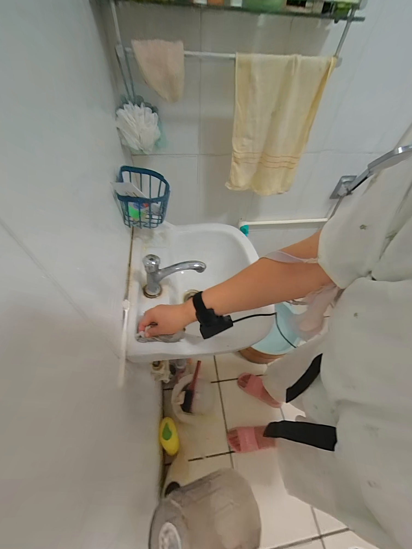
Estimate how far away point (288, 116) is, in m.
0.650
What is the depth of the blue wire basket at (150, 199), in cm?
57.7
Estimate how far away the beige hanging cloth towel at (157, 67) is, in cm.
52.6
